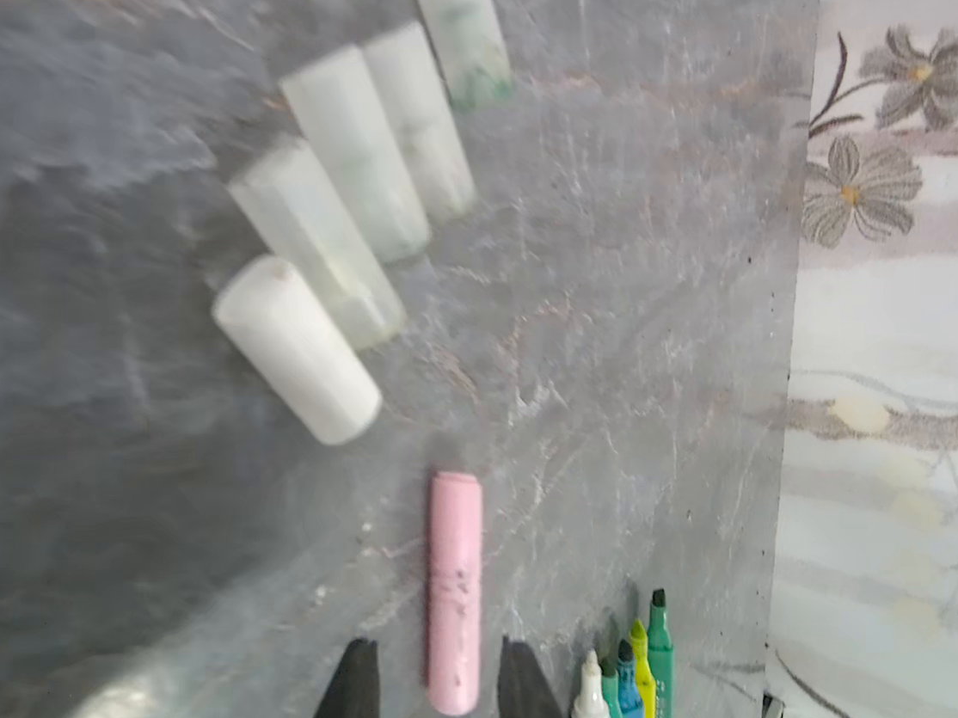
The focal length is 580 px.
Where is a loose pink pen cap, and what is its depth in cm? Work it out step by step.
Position in the image: (454, 591)
Edges: (451, 715), (455, 470)
Apparent span = √((455 - 451)² + (715 - 470)²) = 245 px
True span ≈ 6.1 cm
Distance = focal length × true span / apparent span = 580 × 6.1 / 245 = 14.4 cm
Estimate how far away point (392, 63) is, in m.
0.110
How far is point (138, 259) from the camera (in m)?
0.088
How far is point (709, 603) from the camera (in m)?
0.374
